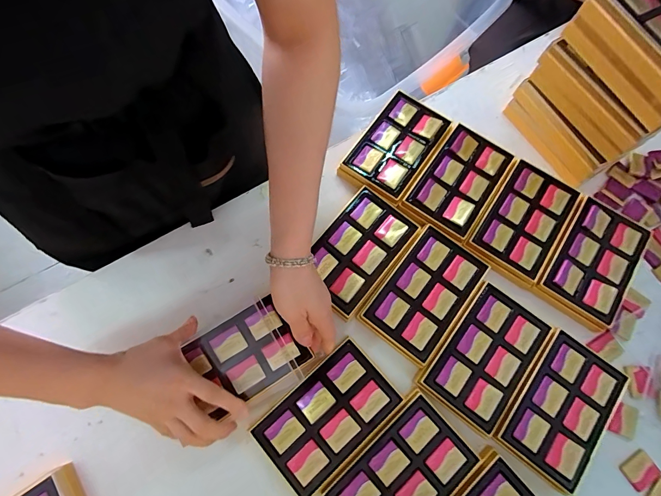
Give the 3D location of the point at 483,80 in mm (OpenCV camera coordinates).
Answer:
(260, -286, 615)

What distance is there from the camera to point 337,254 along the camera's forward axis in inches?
19.04

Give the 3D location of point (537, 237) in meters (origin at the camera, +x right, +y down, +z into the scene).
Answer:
(0.289, -0.015, 0.506)

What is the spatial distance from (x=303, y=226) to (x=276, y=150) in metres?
0.08

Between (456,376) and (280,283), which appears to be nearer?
(280,283)

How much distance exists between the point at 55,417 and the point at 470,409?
0.51 metres

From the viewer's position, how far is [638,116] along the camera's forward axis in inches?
17.23

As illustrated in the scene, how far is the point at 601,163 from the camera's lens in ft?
1.67

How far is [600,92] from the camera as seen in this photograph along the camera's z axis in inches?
18.00

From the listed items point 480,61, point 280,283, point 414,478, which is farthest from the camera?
point 480,61

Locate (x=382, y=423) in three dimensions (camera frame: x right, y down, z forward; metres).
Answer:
(0.062, 0.210, 0.426)

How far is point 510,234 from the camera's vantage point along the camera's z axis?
0.51 m

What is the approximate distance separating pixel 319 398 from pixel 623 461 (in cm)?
40.0

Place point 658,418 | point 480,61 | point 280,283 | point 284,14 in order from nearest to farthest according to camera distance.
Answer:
point 284,14, point 280,283, point 658,418, point 480,61

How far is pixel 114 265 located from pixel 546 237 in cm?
61.1

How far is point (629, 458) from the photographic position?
459 mm

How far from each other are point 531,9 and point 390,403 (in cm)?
99.2

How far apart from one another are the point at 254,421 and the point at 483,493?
0.906ft

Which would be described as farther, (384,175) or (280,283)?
(384,175)

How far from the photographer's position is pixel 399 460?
1.360 feet

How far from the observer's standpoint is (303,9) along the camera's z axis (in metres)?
0.27

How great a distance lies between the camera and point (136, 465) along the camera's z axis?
0.43 metres
